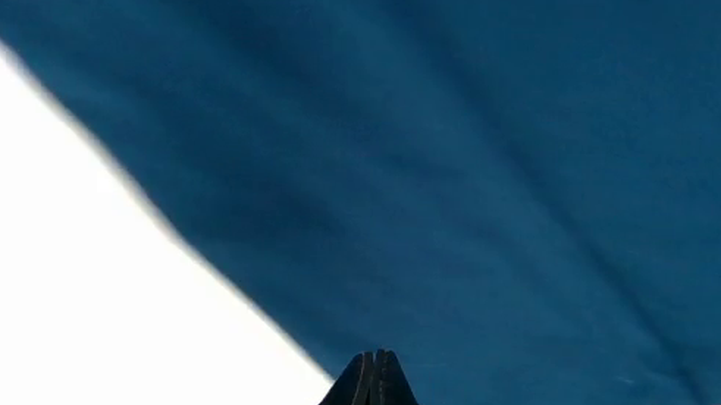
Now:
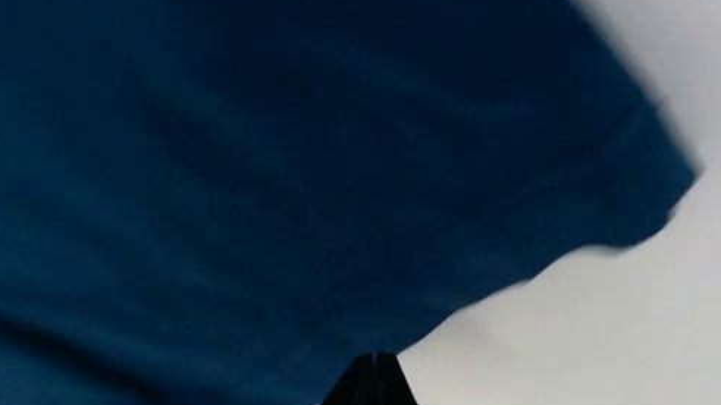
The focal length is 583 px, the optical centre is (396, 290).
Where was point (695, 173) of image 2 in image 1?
out of view
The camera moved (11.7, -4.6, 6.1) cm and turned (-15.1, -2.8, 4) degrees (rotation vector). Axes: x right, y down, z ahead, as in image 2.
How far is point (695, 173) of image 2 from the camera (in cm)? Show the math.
Same point in image 1: out of view, so can't triangulate
Depth: about 13.4 cm
